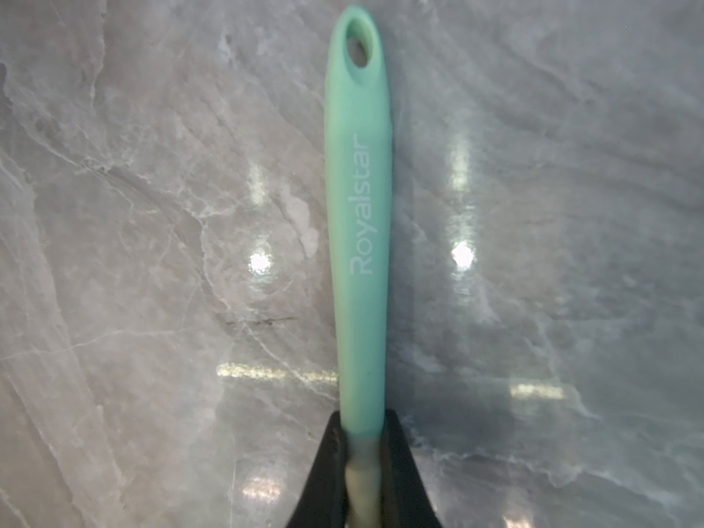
Measured from the camera, the surface at [474, 39] is 8.4 cm away.
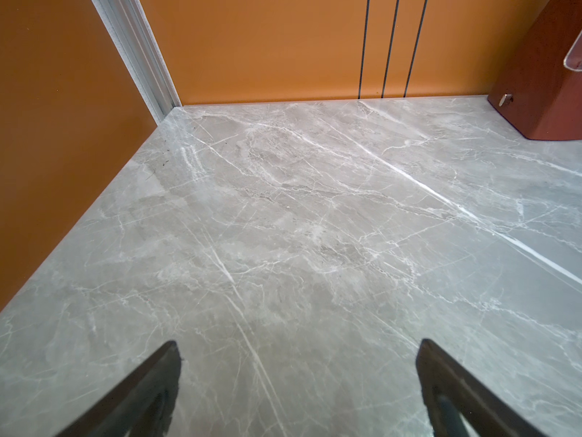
Measured from the camera, the surface at [423, 30] is 32.4 cm away.
